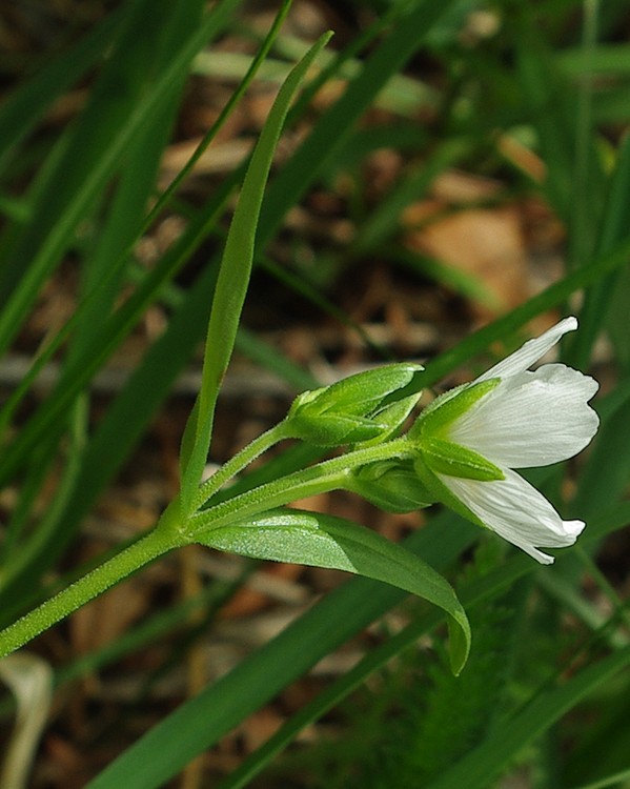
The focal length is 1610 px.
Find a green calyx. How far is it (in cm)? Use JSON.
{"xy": [356, 407], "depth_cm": 13.7}
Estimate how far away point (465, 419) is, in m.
0.139
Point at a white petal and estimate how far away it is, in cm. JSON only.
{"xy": [531, 418], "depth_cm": 13.6}
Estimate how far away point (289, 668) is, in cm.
16.2
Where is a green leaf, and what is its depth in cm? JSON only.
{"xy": [235, 278], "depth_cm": 13.3}
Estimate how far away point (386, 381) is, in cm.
13.7
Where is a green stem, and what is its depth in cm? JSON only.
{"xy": [298, 485], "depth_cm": 13.6}
